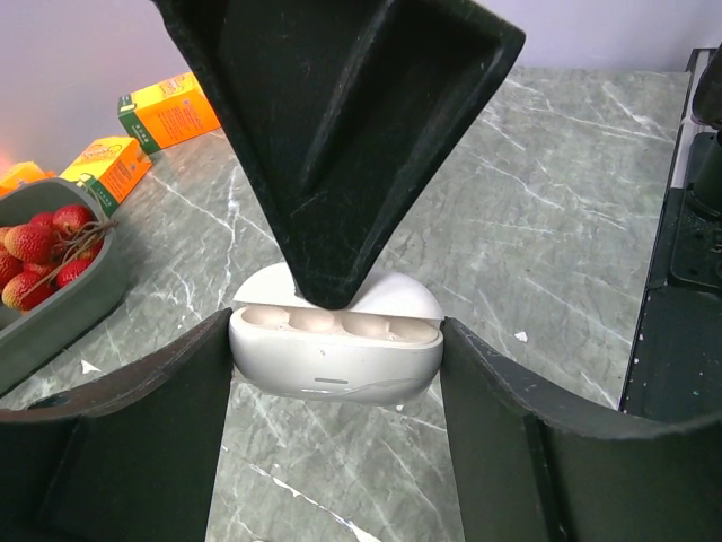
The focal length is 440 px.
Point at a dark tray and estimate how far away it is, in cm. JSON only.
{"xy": [31, 338], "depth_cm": 39.0}
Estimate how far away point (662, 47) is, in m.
0.549
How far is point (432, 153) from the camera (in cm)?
9.3
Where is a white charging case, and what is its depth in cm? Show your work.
Position in the image: (372, 352)
Opposite edges: (229, 326), (443, 342)
Size in the image = √((443 − 229)² + (342 − 326)²) = 215 px
Actual size ≈ 6.3 cm
Distance from the camera = focal length × actual size / size in the image = 440 × 6.3 / 215 = 12.9 cm
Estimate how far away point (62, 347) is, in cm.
42.3
